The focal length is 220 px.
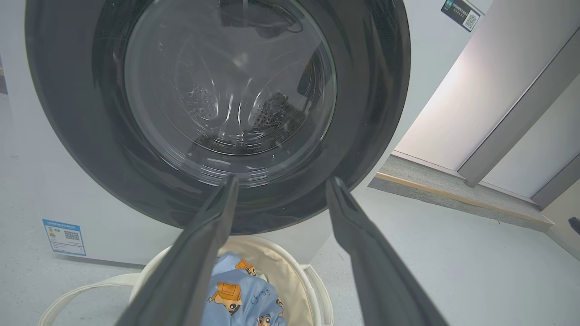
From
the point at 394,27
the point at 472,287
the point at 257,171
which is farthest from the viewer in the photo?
the point at 472,287

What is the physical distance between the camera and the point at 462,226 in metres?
1.269

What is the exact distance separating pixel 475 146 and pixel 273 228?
196.8 centimetres

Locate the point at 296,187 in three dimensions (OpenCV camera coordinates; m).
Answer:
(0.015, 0.058, 0.405)

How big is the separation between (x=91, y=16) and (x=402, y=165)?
5.192 feet

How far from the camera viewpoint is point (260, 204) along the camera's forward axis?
407mm

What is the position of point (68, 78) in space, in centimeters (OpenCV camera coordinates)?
(-24.3, -8.6, 23.6)

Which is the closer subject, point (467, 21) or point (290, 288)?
point (467, 21)

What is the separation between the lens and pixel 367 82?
0.309 metres

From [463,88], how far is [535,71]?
22.40 inches

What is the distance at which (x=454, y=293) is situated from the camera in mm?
820

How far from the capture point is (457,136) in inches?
64.11

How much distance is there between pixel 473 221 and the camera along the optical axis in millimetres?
1371

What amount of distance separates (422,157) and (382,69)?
1670 millimetres

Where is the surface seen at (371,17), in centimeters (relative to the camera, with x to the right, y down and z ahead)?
(9.8, -16.2, 25.8)

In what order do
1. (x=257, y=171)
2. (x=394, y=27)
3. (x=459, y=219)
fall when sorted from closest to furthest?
1. (x=394, y=27)
2. (x=257, y=171)
3. (x=459, y=219)

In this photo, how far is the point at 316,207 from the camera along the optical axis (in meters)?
0.418

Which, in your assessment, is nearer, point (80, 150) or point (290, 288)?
point (80, 150)

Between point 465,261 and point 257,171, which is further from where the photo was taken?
point 465,261

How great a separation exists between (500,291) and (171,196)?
52.99 inches

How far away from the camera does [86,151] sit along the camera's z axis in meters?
0.283

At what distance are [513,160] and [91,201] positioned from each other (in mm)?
2524

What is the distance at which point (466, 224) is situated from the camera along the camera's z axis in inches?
51.47
